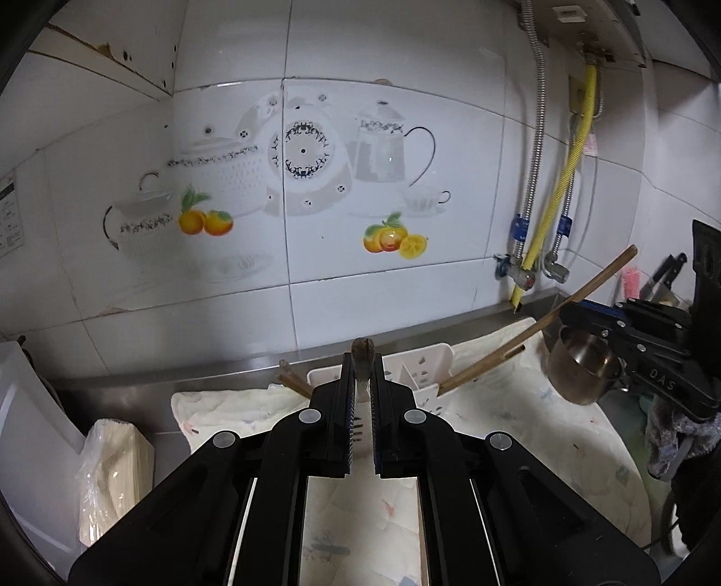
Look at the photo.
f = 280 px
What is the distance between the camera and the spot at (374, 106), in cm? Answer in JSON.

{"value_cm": 27.3}

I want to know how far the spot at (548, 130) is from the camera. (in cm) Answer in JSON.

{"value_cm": 37.3}

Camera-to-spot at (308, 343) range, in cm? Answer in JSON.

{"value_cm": 40.1}

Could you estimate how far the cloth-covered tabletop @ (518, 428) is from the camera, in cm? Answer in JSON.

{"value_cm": 38.2}

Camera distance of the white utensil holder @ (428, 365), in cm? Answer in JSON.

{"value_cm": 38.3}

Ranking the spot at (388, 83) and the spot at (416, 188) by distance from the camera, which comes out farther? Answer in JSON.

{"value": "spot at (416, 188)"}

